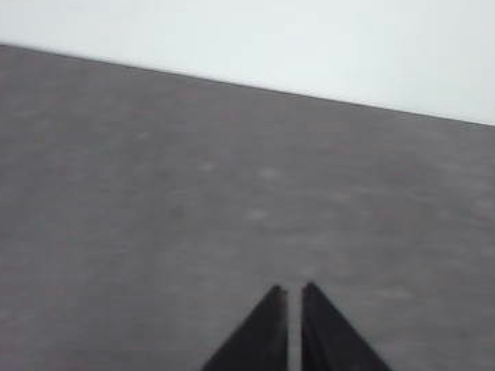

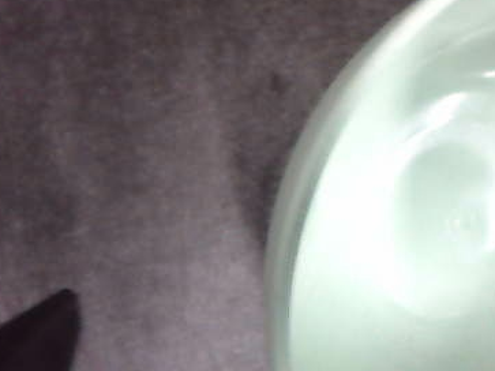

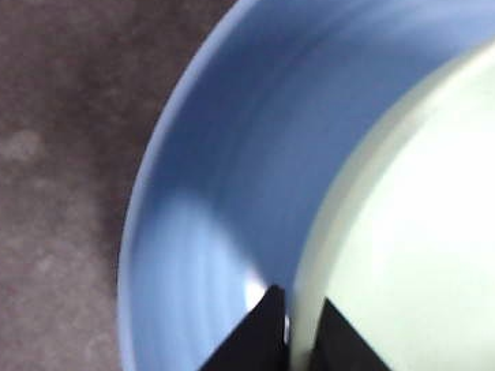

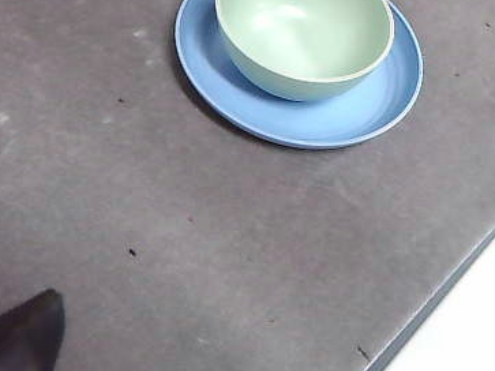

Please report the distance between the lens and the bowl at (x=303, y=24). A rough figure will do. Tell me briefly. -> The camera depth at the bowl at (x=303, y=24) is 52 centimeters.
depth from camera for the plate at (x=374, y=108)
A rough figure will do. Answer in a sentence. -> Looking through the camera, the plate at (x=374, y=108) is about 48 centimeters away.
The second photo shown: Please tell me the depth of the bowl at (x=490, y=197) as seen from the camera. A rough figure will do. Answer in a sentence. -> Relative to the camera, the bowl at (x=490, y=197) sits at a depth of 17 centimeters.
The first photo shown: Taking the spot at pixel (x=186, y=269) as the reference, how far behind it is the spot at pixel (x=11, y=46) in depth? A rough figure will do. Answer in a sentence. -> With the spot at pixel (x=186, y=269) set to zero depth, the spot at pixel (x=11, y=46) sits at 24 centimeters.
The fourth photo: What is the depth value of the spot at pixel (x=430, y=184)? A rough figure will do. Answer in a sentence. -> The spot at pixel (x=430, y=184) is at a depth of 46 centimeters.
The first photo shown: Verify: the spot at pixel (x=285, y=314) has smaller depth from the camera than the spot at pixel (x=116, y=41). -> Yes
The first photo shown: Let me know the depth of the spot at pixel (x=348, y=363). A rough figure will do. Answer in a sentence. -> The spot at pixel (x=348, y=363) lies at roughly 9 centimeters from the camera.
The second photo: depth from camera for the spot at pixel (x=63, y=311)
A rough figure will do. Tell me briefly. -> The depth of the spot at pixel (x=63, y=311) is 12 centimeters.
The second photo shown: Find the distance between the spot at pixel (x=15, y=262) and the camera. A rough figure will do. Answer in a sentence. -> The z-distance from the camera to the spot at pixel (x=15, y=262) is 15 centimeters.
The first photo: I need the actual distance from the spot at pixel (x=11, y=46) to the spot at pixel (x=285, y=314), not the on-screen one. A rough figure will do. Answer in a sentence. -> The direct distance between the spot at pixel (x=11, y=46) and the spot at pixel (x=285, y=314) works out to 73 centimeters.
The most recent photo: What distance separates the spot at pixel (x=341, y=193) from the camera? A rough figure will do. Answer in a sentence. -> Relative to the camera, the spot at pixel (x=341, y=193) sits at a depth of 45 centimeters.
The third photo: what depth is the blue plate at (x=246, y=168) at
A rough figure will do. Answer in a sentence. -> The blue plate at (x=246, y=168) lies at roughly 16 centimeters from the camera.
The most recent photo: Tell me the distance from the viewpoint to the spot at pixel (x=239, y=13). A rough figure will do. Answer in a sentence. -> The camera is separated from the spot at pixel (x=239, y=13) by 49 centimeters.
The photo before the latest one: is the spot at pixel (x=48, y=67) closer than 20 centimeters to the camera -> Yes
